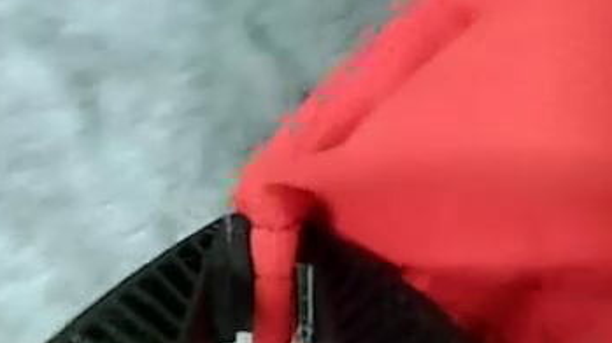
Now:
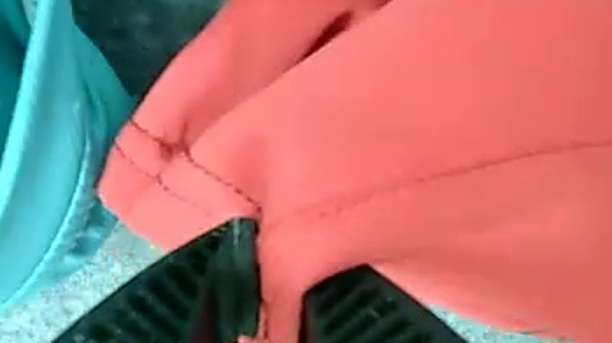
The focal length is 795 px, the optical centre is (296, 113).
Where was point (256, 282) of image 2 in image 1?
moved
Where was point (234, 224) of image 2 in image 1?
moved
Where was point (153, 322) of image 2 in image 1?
on the gripper
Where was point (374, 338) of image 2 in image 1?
on the gripper
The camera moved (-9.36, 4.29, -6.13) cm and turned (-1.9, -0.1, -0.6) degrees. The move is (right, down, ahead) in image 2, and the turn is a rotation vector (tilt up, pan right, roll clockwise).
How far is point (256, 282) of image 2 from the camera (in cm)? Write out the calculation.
Same point in image 1: it moved, so can't triangulate
Estimated depth ≈ 12.3 cm
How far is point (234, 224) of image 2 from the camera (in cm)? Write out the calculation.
Same point in image 1: it moved, so can't triangulate
Estimated depth ≈ 12.9 cm
